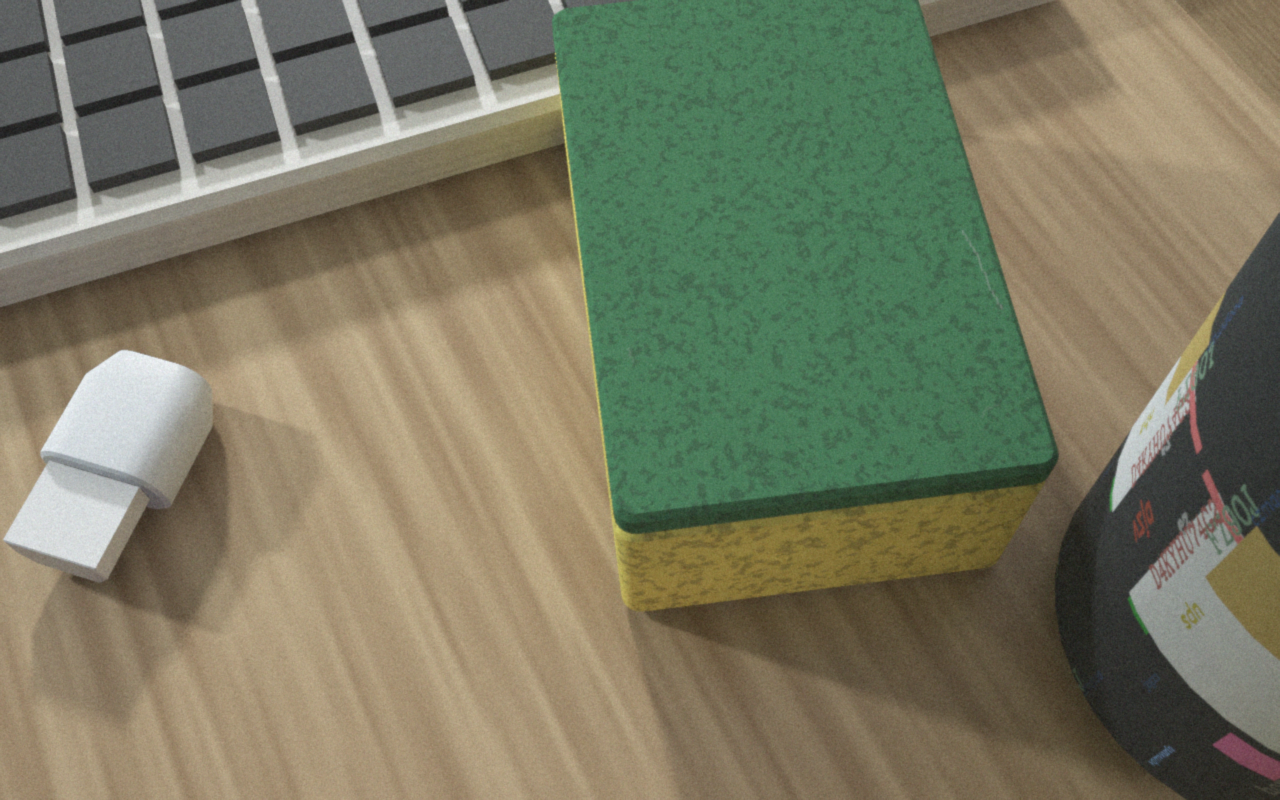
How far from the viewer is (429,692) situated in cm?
20.7

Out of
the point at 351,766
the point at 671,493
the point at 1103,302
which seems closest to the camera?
the point at 671,493

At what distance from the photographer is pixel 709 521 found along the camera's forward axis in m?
0.181

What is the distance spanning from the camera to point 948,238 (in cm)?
19.9

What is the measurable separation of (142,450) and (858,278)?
11.9 cm

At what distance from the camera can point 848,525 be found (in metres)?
0.189

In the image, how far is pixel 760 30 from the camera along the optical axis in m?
0.220

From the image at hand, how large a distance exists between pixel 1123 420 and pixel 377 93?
15.0 cm

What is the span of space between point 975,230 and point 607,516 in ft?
0.250

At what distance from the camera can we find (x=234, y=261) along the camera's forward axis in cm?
24.8

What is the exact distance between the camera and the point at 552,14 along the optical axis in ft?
0.831

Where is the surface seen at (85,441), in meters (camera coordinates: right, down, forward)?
(-0.091, 0.007, 0.214)

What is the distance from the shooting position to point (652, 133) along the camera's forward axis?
210 mm

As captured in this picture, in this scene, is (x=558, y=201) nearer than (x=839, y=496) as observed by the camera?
No

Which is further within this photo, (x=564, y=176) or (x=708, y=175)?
(x=564, y=176)

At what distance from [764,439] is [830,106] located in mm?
62

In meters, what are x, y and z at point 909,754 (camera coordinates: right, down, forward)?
(0.042, 0.055, 0.201)
